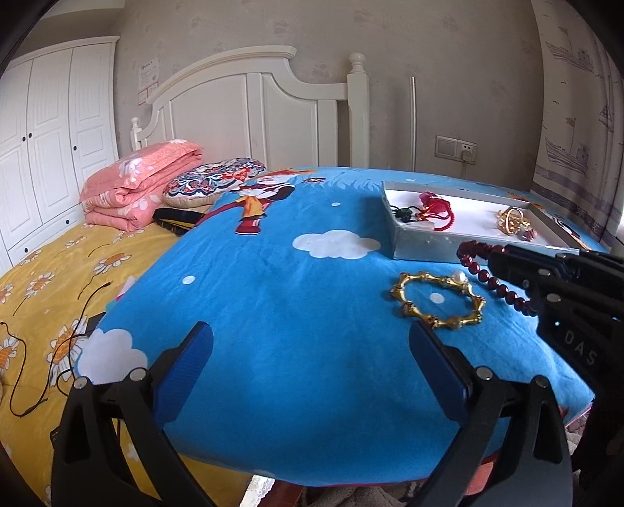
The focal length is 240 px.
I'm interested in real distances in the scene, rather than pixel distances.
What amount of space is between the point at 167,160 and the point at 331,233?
39.64 inches

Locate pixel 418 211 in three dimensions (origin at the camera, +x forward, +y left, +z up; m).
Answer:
(0.311, -0.151, 0.064)

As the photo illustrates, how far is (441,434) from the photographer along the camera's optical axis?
0.272 feet

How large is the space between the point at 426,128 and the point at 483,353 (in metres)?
0.905

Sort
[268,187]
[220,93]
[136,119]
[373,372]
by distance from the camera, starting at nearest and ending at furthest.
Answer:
1. [373,372]
2. [268,187]
3. [220,93]
4. [136,119]

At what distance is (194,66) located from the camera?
809mm

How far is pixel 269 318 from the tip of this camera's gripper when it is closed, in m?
0.045

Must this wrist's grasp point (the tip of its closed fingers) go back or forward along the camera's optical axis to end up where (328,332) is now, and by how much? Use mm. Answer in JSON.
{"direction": "forward", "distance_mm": 21}

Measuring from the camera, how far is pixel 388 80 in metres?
0.704

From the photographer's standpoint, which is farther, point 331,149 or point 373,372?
point 331,149

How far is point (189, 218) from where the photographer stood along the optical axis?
2.098 feet

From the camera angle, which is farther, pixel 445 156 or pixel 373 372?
pixel 445 156

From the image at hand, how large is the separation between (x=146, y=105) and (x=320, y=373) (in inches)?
74.00

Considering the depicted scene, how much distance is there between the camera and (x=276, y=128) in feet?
2.998

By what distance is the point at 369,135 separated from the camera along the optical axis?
32.37 inches

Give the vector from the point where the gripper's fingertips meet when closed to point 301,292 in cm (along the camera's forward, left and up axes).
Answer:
(5.7, 0.7, 0.7)

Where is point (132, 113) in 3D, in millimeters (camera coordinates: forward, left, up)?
(1192, 1354, 1087)

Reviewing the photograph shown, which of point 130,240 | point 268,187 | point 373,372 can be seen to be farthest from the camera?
point 130,240

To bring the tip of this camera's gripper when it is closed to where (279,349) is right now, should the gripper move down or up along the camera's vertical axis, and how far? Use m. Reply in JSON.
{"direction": "down", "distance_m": 0.023}

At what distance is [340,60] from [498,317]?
1012 millimetres

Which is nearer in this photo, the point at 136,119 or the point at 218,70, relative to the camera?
the point at 218,70

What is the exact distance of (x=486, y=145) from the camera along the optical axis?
2.239ft

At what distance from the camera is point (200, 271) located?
0.711 feet

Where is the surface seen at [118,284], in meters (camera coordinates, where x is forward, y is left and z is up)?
(0.453, 0.478, -0.068)

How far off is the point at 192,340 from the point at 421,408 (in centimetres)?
11.8

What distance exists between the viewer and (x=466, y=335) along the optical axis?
13.5cm

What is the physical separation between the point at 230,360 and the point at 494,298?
21.1 centimetres
